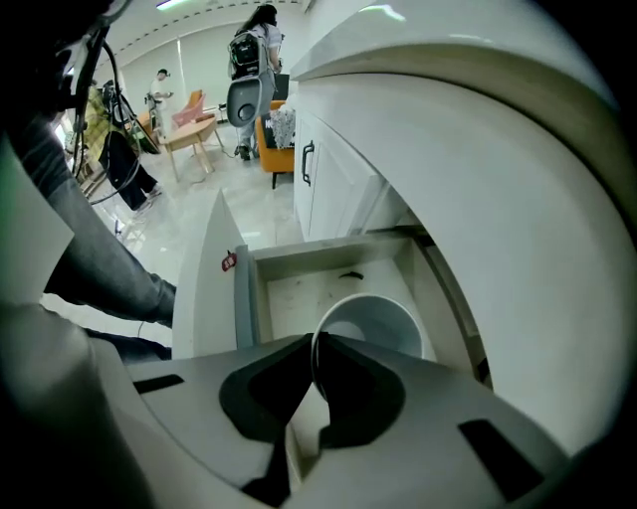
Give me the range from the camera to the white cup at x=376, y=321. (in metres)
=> 0.120 meters, roughly.
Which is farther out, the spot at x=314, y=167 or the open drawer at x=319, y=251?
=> I think the spot at x=314, y=167.
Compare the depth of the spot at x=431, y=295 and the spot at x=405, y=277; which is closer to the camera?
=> The spot at x=431, y=295 is in front.
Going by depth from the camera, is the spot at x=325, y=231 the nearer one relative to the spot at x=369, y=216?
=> no
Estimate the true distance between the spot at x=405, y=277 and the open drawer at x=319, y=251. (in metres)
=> Looks like 0.152 meters.
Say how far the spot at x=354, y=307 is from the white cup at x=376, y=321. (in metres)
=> ~0.026 meters
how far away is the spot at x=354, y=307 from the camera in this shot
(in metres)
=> It's about 0.118 meters away.
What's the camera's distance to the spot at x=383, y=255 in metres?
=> The camera is 0.229 meters from the spot at x=383, y=255.
